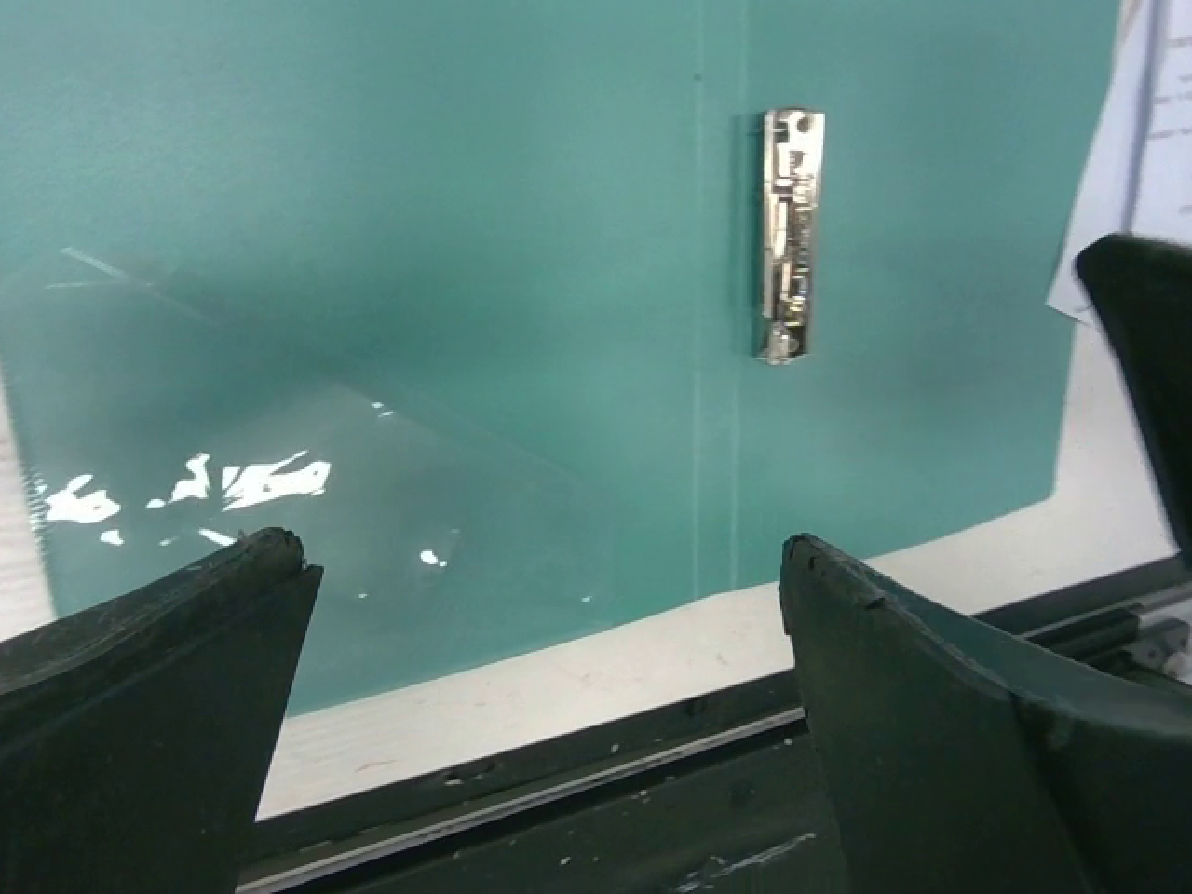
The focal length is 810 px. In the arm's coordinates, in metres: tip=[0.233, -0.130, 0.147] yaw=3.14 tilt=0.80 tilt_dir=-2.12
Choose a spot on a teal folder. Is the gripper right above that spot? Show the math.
Teal folder: at (365, 224)
Spot straight below the gripper: (359, 423)
Error right in the picture ≈ 0.004 m
Error up in the picture ≈ 0.064 m
Picture right, in the arm's axes = (cos(yaw), sin(yaw)) = (cos(3.14), sin(3.14)) = (-1.000, 0.002)
Picture up, in the arm's axes = (-sin(yaw), cos(yaw)) = (-0.002, -1.000)
Move = error right × picture right + error up × picture up = 0.004 × (-1.000, 0.002) + 0.064 × (-0.002, -1.000) = (-0.004, -0.064) m
New position = tip + move = (0.233, -0.130) + (-0.004, -0.064) = (0.229, -0.194) m
Length of the move = √((-0.004)² + (-0.064)²) = 0.064 m
Lined up (within 0.02 m)? 0.064 ≥ 0.02, so no
